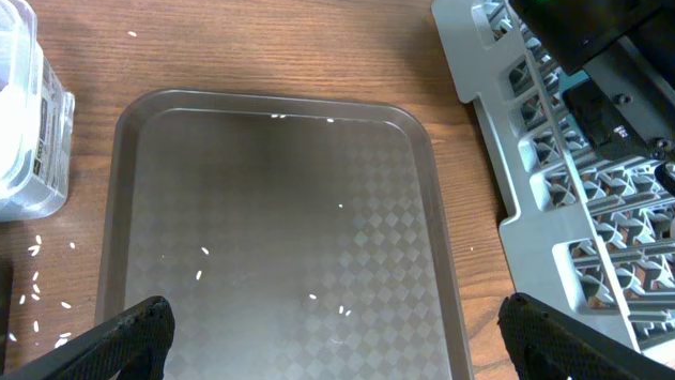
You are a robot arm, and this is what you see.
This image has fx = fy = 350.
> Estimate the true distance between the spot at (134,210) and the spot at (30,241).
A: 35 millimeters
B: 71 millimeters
B
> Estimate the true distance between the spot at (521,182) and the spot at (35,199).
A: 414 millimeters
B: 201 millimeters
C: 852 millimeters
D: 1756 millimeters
A
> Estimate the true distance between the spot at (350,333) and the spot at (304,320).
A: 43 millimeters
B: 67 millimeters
A
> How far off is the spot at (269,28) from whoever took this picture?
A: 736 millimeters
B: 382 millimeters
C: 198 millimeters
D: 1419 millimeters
B
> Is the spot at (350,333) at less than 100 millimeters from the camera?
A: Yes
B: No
B
